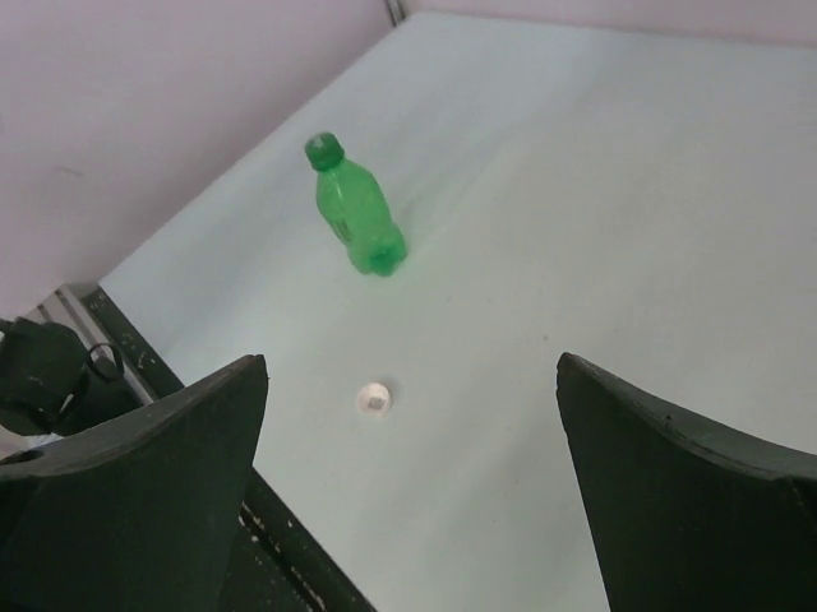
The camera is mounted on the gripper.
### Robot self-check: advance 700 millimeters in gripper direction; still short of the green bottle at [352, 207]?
nope

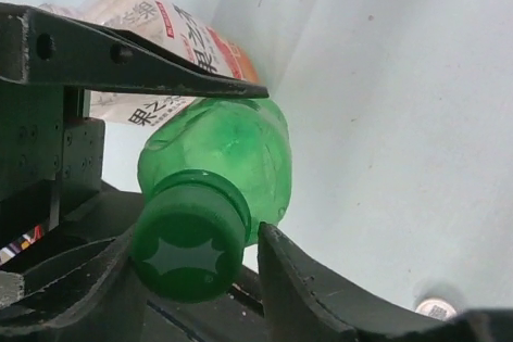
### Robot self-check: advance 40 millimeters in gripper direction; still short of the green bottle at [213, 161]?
nope

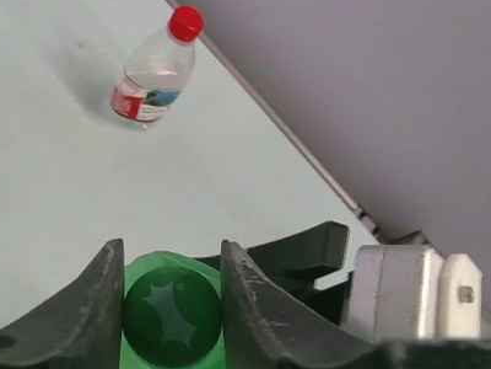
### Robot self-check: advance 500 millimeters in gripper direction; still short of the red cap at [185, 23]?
nope

